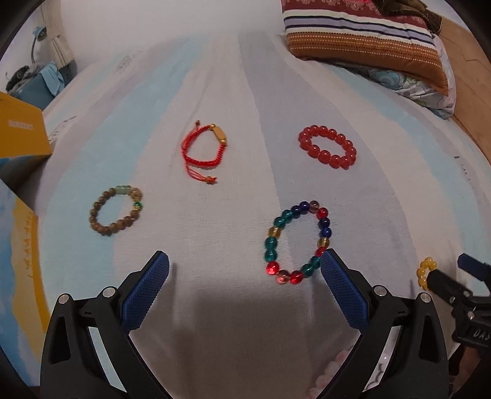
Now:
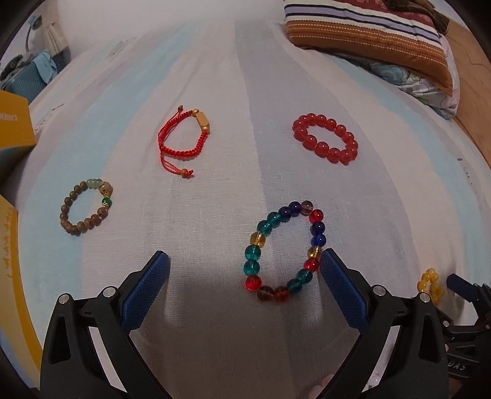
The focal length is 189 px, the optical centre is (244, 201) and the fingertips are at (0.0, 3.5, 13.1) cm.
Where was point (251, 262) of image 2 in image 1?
[270, 251]
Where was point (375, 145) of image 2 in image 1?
[372, 150]
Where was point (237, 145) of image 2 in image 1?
[252, 156]
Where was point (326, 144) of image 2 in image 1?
[328, 152]
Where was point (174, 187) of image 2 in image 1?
[201, 192]
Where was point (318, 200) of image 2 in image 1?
[324, 200]
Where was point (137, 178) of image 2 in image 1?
[166, 185]
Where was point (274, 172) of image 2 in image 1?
[285, 178]
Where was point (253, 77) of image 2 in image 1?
[260, 92]
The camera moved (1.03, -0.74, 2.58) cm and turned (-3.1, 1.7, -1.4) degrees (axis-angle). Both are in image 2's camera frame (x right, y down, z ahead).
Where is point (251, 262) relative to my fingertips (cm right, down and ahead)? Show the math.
Same point in image 1: (270, 251)
Lens distortion: small
Without the rotation = (270, 251) rotated by (3.1, -1.7, 1.4) degrees = (263, 241)
Parallax in y = 241 − 262 = -21 px
Pixels from centre = 241 − 201 = 40 px
Depth = (focal length × move down − pixels from centre × move ahead) ÷ parallax = (189 × (-0.74) − 40 × 2.58) ÷ (-21) = (-139.86 − 103.2) ÷ (-21) = -243.06 ÷ (-21) = 11.6 cm
Right of the camera ≈ 0.5 cm
Down from the camera ≈ 3.9 cm
From the fingertips = (right, down, depth) − fingertips = (0.5, 3.9, 11.6) − (0.0, 3.5, 13.1) = (0.5, 0.4, -1.5) cm
Would the fingertips close on that exact spot? yes
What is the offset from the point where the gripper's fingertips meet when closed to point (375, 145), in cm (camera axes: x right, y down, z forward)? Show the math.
Same point in image 1: (372, 150)
Lens distortion: too large to triangulate
Estimated depth ≈ 18.4 cm
Right of the camera ≈ 16.2 cm
Down from the camera ≈ -7.0 cm
From the fingertips = (right, down, depth) − fingertips = (16.2, -7.0, 18.4) − (0.0, 3.5, 13.1) = (16.2, -10.5, 5.3) cm
Would the fingertips close on that exact spot? no
